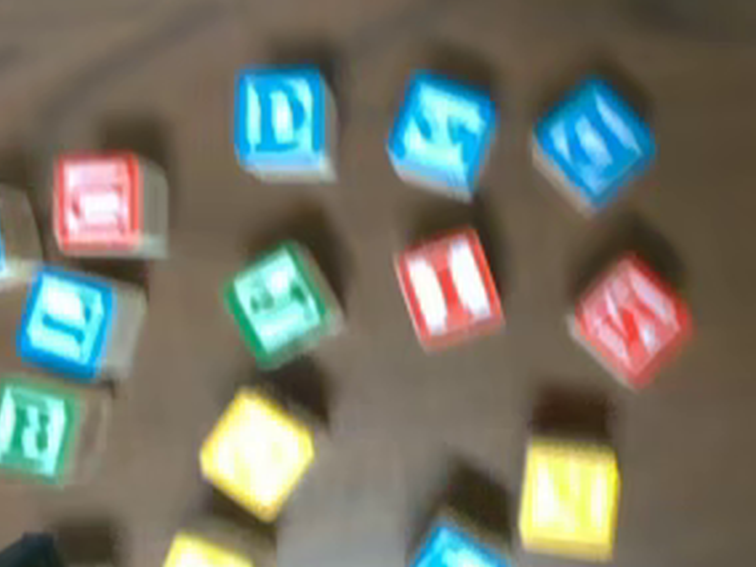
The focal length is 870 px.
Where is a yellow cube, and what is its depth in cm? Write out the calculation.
Pixel: (568, 512)
Edge pixels: (521, 495), (617, 504)
Apparent size = sqrt((617 - 521)^2 + (504 - 495)^2) = 96 px
True size ≈ 3.2 cm
Depth = focal length * true size / apparent size = 870 * 3.2 / 96 = 29.0 cm
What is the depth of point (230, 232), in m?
0.33
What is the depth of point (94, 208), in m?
0.30
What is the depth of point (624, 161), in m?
0.29
